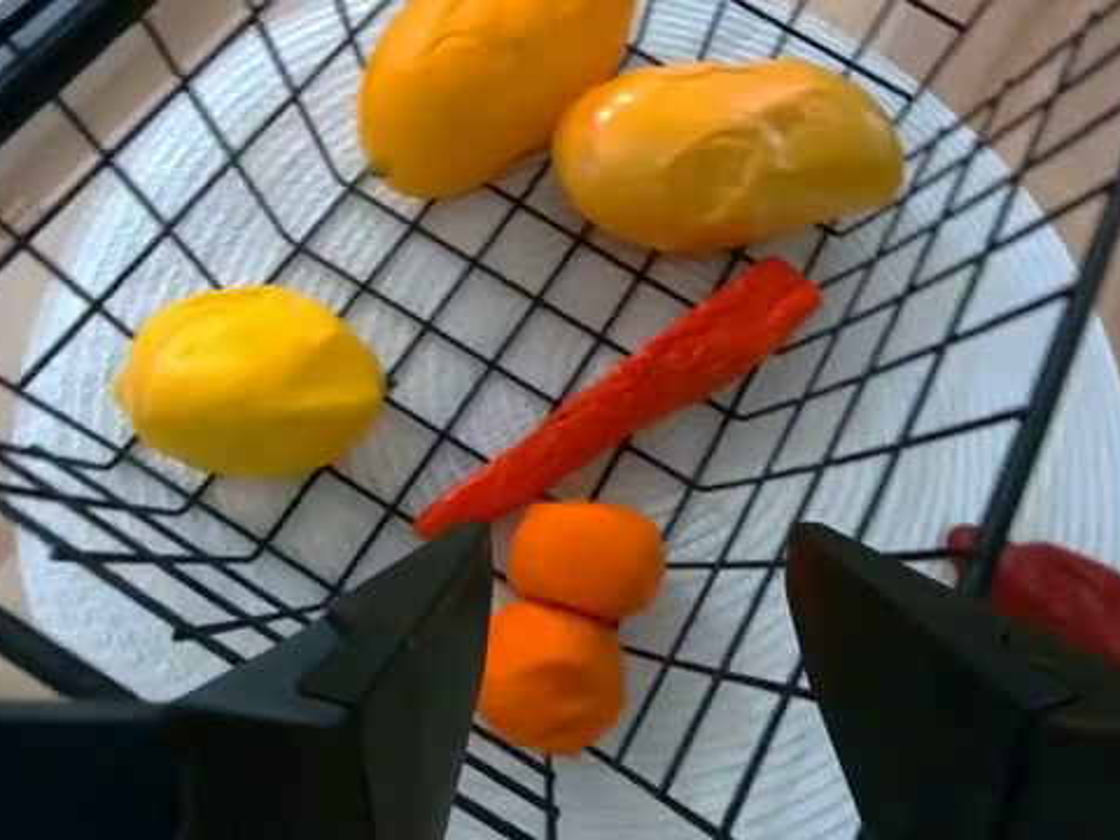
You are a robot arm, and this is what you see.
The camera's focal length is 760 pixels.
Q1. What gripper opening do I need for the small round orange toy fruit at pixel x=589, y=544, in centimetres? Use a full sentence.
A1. The small round orange toy fruit at pixel x=589, y=544 is approximately 2.8 centimeters in width.

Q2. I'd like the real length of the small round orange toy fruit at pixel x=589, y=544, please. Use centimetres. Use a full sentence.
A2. The overall length of the small round orange toy fruit at pixel x=589, y=544 works out to 4.0 centimeters.

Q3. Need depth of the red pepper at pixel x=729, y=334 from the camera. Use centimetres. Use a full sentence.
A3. The distance between the lens and the red pepper at pixel x=729, y=334 is 22.9 centimeters.

